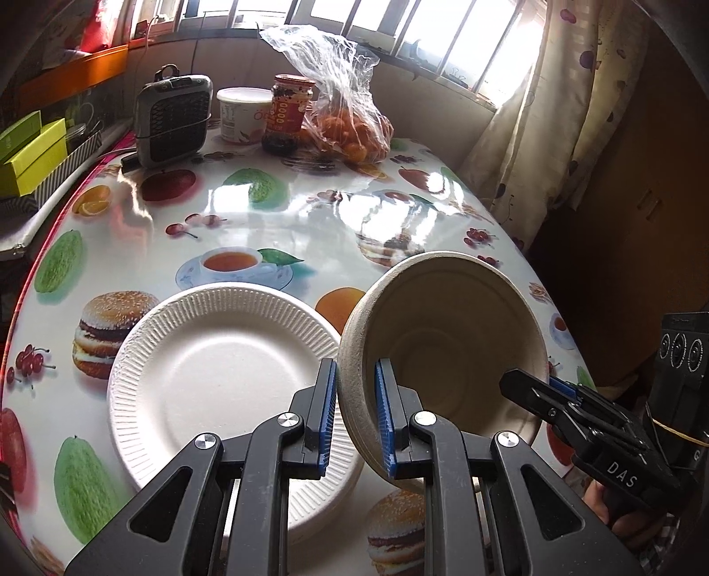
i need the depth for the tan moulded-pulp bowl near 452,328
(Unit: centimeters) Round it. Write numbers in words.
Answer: eighteen centimetres
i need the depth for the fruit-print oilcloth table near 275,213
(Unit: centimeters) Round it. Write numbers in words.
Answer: thirty centimetres
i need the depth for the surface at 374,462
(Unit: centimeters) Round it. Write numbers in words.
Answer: ten centimetres
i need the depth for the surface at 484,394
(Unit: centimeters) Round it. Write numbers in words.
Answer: sixteen centimetres
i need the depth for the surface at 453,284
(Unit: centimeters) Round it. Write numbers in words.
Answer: sixteen centimetres
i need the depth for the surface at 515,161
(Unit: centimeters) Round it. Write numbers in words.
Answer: fifty-two centimetres
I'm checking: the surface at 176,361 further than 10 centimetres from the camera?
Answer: yep
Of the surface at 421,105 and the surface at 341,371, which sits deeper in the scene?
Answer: the surface at 421,105
